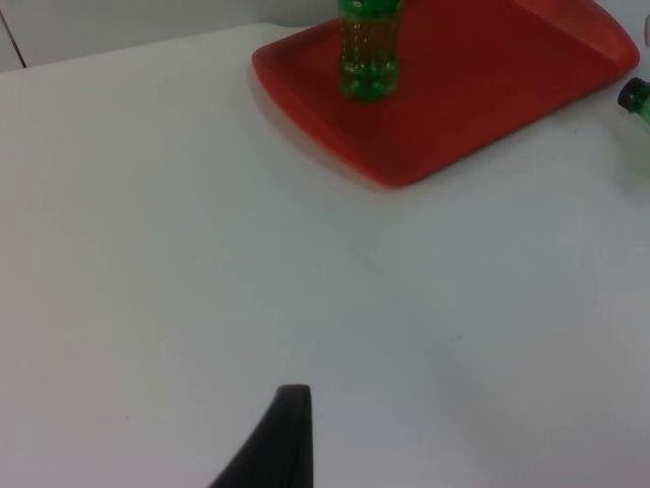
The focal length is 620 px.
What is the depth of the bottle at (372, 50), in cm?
59.7
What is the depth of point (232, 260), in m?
0.512
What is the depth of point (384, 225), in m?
0.536
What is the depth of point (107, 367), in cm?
44.9
